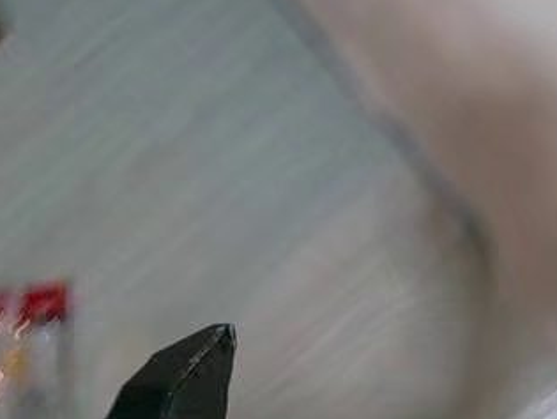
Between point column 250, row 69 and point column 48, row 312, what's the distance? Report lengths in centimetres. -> 35.5 cm
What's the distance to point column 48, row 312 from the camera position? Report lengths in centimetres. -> 84.1 cm
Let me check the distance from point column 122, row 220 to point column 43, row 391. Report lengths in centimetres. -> 20.6 cm
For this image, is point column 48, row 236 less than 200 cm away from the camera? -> yes
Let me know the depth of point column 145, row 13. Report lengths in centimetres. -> 90.1 cm
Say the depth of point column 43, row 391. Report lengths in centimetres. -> 81.3 cm
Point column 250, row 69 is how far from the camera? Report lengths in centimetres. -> 84.5 cm
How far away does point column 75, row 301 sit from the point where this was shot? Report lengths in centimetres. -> 83.4 cm
